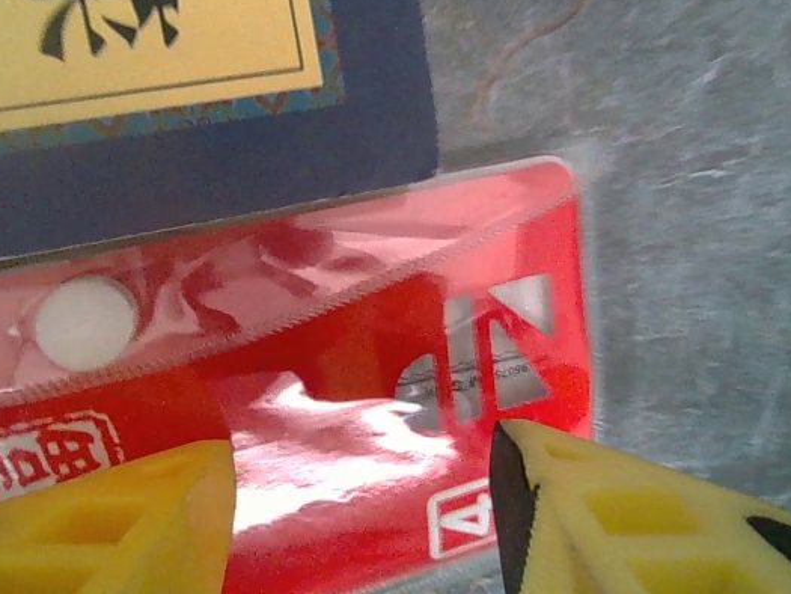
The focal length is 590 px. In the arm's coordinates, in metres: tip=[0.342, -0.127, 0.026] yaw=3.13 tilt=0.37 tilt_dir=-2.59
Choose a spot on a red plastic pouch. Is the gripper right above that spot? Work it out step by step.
Red plastic pouch: pixel (332, 368)
Spot straight below the gripper: (349, 430)
Gap right in the image ≈ -0.002 m
Gap up in the image ≈ 0.012 m
Image right, in the arm's axes = (cos(yaw), sin(yaw)) = (cos(3.13), sin(3.13)) = (-1.000, 0.012)
Image up, in the arm's axes = (-sin(yaw), cos(yaw)) = (-0.012, -1.000)
Move = gap right × image right + gap up × image up = -0.002 × (-1.000, 0.012) + 0.012 × (-0.012, -1.000) = (0.002, -0.012) m
Target = tip + move = (0.342, -0.127) + (0.002, -0.012) = (0.344, -0.139) m
Length of the move = √(0.002² + (-0.012)²) = 0.012 m
Lined up (within 0.02 m)? 0.012 < 0.02, so yes
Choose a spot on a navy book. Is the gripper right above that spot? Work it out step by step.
Navy book: pixel (362, 67)
Spot straight below the gripper: (349, 430)
Gap right in the image ≈ 0.000 m
Gap up in the image ≈ 0.059 m
Image right, in the arm's axes = (cos(yaw), sin(yaw)) = (cos(3.13), sin(3.13)) = (-1.000, 0.012)
Image up, in the arm's axes = (-sin(yaw), cos(yaw)) = (-0.012, -1.000)
Move = gap right × image right + gap up × image up = 0.000 × (-1.000, 0.012) + 0.059 × (-0.012, -1.000) = (-0.001, -0.059) m
Target = tip + move = (0.342, -0.127) + (-0.001, -0.059) = (0.341, -0.186) m
Length of the move = √((-0.001)² + (-0.059)²) = 0.059 m
Lined up (within 0.02 m)? 0.059 ≥ 0.02, so no
